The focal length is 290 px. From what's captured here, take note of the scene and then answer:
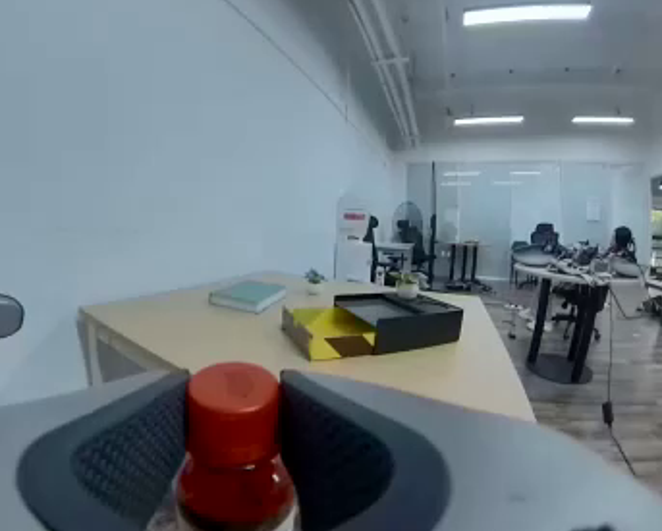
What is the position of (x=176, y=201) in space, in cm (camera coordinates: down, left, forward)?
(-23.5, 56.9, 96.3)

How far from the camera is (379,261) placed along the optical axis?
158.75 inches

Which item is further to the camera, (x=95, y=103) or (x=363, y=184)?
(x=363, y=184)

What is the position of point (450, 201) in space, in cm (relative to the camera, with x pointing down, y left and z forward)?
(-116.2, -234.8, 572.3)

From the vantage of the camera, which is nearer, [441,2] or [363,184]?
[441,2]

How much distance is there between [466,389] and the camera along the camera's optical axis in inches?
21.15

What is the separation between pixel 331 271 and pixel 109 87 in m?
2.355

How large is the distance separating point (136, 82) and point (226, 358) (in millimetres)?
936

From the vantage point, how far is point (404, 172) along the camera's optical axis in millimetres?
5918

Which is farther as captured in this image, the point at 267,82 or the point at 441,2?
the point at 441,2

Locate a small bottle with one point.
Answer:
(236,495)

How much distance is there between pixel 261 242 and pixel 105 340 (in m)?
1.057

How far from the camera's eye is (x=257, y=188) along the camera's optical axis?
149.6cm

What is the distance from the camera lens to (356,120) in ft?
11.322

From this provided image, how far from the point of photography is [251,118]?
1.393 metres

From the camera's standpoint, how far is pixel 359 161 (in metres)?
3.628

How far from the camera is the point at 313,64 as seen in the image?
86.79 inches

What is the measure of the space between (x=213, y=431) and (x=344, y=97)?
3.509 metres
